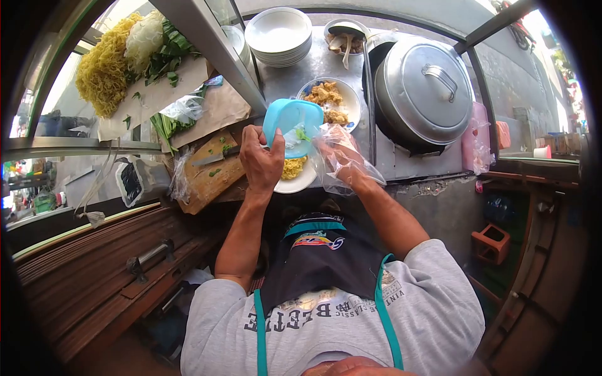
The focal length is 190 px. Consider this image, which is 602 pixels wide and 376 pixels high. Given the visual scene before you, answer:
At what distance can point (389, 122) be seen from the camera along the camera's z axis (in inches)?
20.50

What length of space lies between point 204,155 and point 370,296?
1.801ft

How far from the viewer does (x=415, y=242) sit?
1.058 feet

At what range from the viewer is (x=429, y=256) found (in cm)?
26.8

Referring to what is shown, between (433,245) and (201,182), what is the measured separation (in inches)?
24.36

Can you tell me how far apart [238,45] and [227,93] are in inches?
6.05

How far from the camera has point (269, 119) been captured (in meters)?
0.34

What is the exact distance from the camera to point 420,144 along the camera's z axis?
0.52 m

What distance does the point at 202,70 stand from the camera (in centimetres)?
23.4

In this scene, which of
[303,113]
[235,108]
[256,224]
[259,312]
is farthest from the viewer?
[235,108]

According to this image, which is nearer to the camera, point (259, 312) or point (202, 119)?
point (259, 312)

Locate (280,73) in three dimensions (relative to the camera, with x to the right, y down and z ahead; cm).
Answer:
(-5.8, -34.0, 53.1)

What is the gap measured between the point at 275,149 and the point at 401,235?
0.29m

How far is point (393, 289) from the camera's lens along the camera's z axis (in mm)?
207

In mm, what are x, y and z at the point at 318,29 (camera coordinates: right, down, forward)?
(67, -521, 497)

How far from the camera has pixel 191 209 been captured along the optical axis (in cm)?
53.7

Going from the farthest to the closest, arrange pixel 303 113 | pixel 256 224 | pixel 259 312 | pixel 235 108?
pixel 235 108 > pixel 303 113 > pixel 256 224 > pixel 259 312

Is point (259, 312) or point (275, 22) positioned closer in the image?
point (259, 312)

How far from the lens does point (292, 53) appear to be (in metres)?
0.42

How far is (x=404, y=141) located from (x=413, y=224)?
0.30 m

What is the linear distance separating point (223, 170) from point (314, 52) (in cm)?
47.1

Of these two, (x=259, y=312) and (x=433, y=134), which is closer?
(x=259, y=312)

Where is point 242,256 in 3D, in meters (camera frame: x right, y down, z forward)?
(-0.117, 0.151, 0.364)
